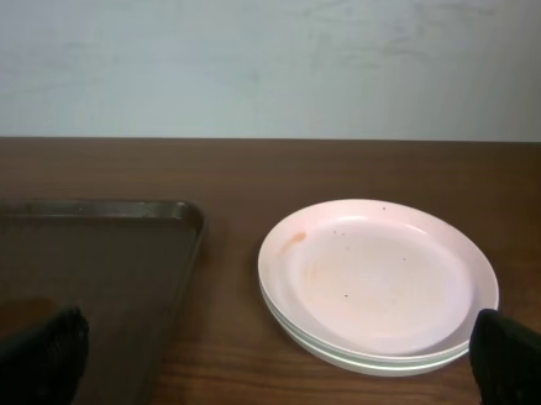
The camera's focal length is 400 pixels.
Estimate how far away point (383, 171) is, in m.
0.495
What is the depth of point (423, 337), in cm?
27.3
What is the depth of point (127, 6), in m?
0.547
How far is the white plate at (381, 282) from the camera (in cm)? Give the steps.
Real span: about 17.5 cm
Edges: (260, 257), (497, 304)
Span in pixels = sqrt((497 - 260)^2 + (304 - 257)^2) = 242 px
Distance from the camera = focal length * real span / span in pixels = 400 * 17.5 / 242 = 28.9 cm
